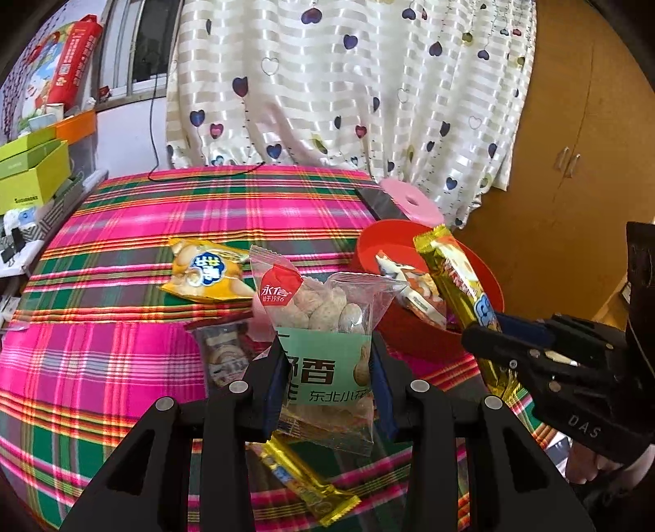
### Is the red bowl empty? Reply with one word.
No

### does the bowl at (412,331) sit closer to the lens than the surface at (157,150) does
yes

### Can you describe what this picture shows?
Black robot grippers reach over a table with a colourful plaid cloth, where snack packets lie around a red bowl in front of a curtain with a heart pattern.

### quick check: the surface at (247,235) or the surface at (452,225) closer to cam?
the surface at (247,235)

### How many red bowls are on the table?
Just one

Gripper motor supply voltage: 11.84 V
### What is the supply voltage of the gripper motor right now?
The gripper motor supply voltage is 11.84 V.

